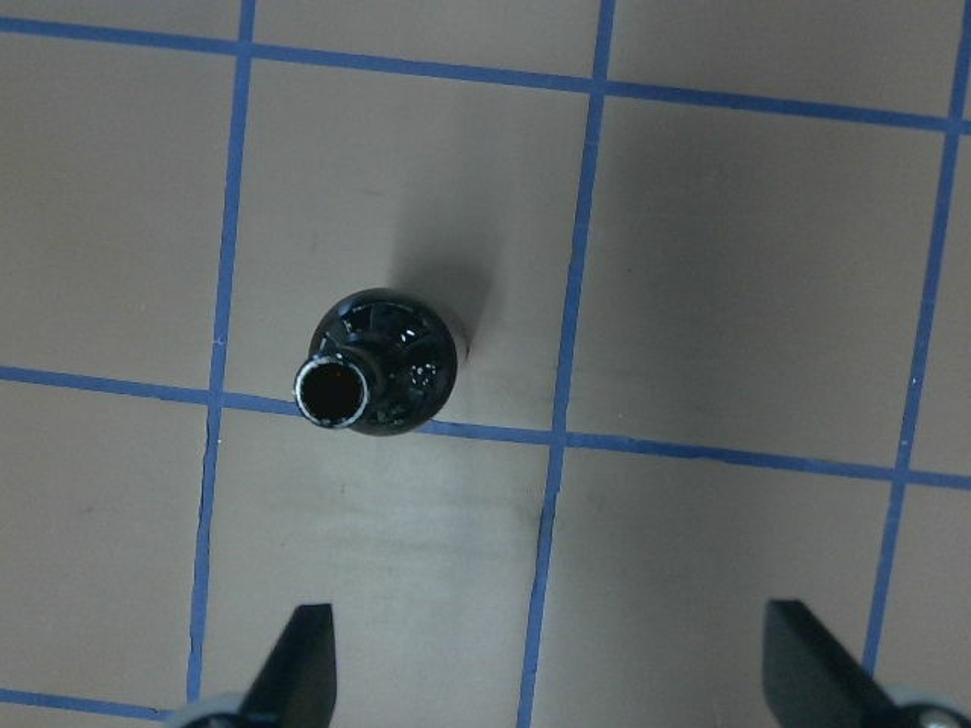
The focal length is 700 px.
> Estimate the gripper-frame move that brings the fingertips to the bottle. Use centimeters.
left 5.2 centimetres, up 4.5 centimetres, forward 9.7 centimetres
